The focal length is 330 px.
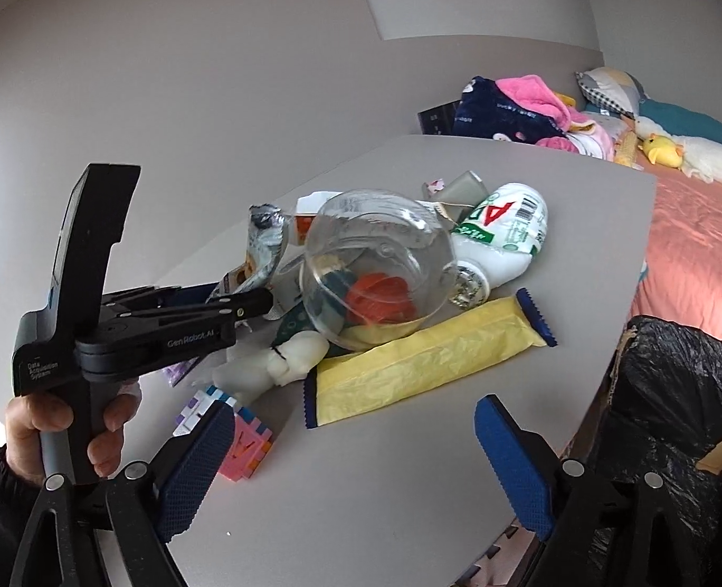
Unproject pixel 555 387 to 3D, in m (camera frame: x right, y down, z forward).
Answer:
(0.109, 0.051, 0.153)

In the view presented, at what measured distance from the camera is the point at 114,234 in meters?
0.114

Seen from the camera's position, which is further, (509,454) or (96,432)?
(96,432)

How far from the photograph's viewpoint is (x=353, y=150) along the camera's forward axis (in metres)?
0.569

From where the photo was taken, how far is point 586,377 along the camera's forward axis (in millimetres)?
150

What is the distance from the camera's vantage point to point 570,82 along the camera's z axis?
112.6cm

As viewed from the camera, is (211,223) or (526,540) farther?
(211,223)

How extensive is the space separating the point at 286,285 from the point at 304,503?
0.537ft

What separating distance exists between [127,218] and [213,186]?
5.48 inches

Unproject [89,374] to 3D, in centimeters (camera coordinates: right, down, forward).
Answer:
(-11.7, 3.2, 10.0)

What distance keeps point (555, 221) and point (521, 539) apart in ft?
0.877

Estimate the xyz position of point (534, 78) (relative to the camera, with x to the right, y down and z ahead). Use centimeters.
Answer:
(36.6, -46.1, 50.2)

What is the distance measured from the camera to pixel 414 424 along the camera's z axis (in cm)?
16.4

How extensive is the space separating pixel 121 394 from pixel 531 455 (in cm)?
19.1

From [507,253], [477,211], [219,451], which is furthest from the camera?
[477,211]

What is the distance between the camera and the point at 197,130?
387 millimetres

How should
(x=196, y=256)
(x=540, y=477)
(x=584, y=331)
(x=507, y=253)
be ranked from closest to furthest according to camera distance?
(x=540, y=477) < (x=584, y=331) < (x=507, y=253) < (x=196, y=256)

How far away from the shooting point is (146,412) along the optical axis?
0.726 feet

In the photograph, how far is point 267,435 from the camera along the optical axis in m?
0.171

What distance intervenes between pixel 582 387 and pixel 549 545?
0.450 ft

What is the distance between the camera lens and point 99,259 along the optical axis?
109mm
